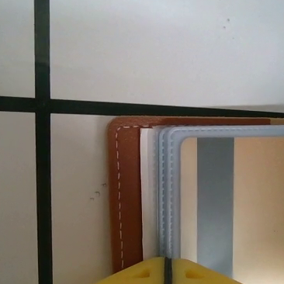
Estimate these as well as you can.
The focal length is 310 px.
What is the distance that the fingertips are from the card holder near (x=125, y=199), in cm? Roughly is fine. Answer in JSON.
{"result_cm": 3}
